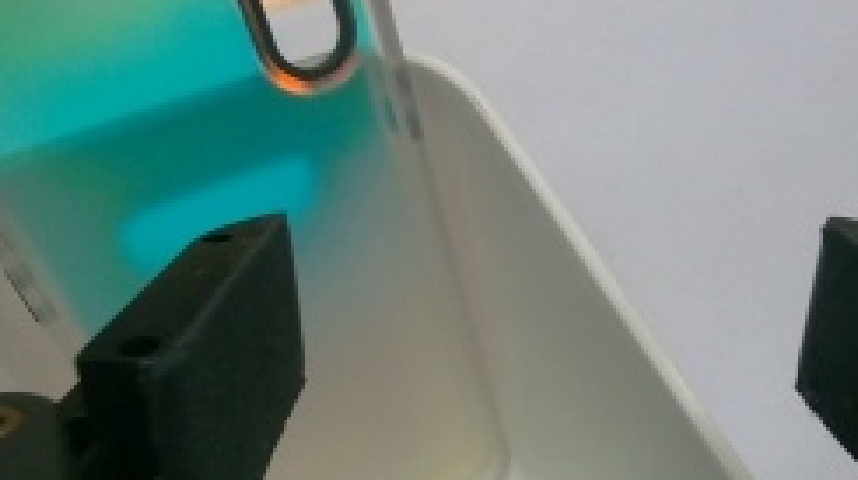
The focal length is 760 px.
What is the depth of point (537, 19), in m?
0.283
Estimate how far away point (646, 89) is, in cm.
27.5
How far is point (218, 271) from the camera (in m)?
0.092
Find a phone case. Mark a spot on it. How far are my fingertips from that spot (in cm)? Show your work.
Where the fingertips would meet: pixel (538, 300), depth ≈ 10.8 cm
Phone case: pixel (120, 124), depth ≈ 12.1 cm
Ahead = object depth - fingertip depth = 12.1 - 10.8 = 1.3 cm
Right of the fingertips ≈ -6.6 cm
Down from the fingertips ≈ -2.9 cm
Straight-line distance = √(ahead² + right² + down²) = √(1.3² + (-6.6)² + (-2.9)²) = 7.3 cm
